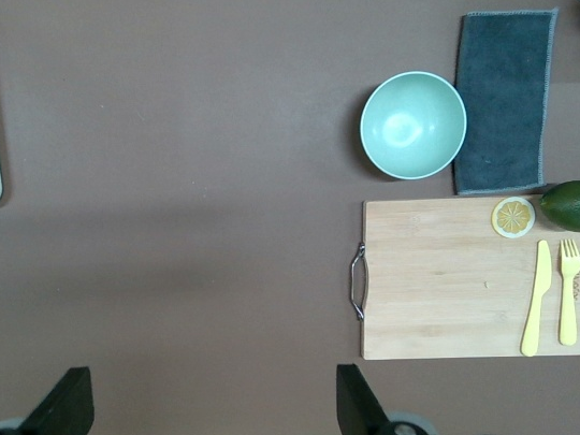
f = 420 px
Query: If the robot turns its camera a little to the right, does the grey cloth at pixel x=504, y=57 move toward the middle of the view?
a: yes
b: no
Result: a: yes
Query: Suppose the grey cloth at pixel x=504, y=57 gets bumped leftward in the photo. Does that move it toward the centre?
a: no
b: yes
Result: b: yes
